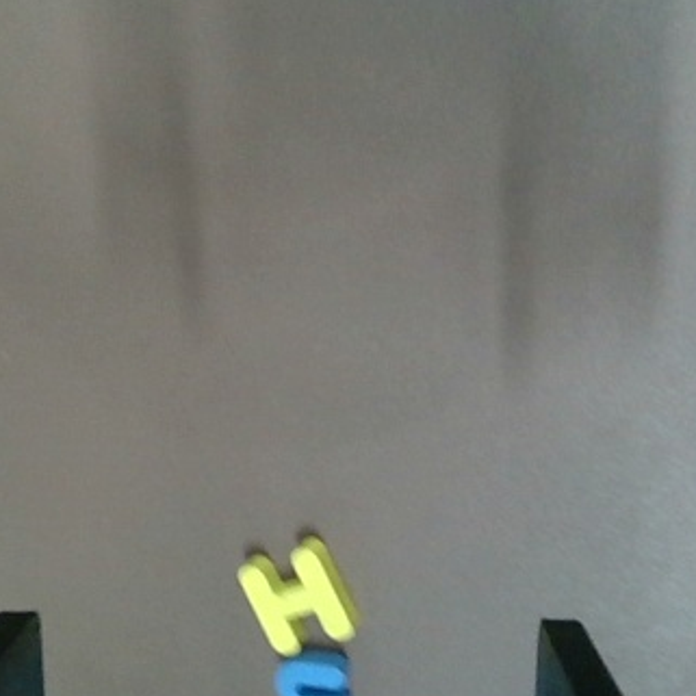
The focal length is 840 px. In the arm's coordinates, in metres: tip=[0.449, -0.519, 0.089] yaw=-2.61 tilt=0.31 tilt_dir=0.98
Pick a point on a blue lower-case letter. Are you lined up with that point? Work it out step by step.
Blue lower-case letter: at (311, 681)
Going straight down, the gripper lands at: (401, 477)
Gap right in the image ~ -0.028 m
Gap up in the image ~ -0.072 m
Image right, in the arm's axes = (cos(yaw), sin(yaw)) = (cos(-2.61), sin(-2.61)) = (-0.862, -0.507)
Image up, in the arm's axes = (-sin(yaw), cos(yaw)) = (0.507, -0.862)
Move = gap right * image right + gap up * image up = -0.028 * (-0.862, -0.507) + (-0.072) * (0.507, -0.862) = (-0.012, 0.076) m
Goal = tip + move = (0.449, -0.519) + (-0.012, 0.076) = (0.437, -0.443) m
Distance to move = sqrt((-0.012)**2 + 0.076**2) = 0.077 m
Lined up (within 0.02 m)? 0.077 >= 0.02, so no
